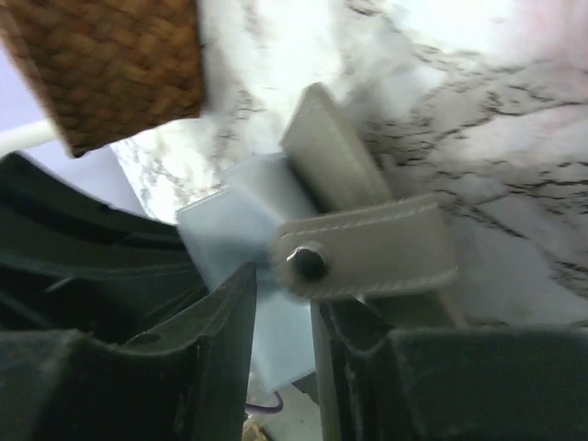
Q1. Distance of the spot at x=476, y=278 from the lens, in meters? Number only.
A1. 0.119

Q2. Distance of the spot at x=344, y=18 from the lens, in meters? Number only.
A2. 0.112

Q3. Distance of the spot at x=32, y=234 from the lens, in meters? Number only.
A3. 0.122

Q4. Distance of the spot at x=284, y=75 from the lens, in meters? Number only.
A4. 0.149

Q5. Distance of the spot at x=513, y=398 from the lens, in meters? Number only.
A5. 0.030

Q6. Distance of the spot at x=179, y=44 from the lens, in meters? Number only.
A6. 0.180

